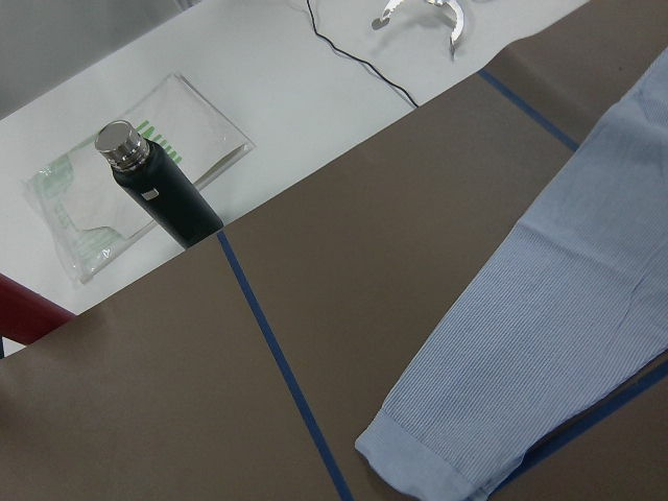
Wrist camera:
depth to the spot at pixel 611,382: 42.5 cm
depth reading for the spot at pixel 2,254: 84.6 cm
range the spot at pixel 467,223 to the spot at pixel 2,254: 79.1 cm
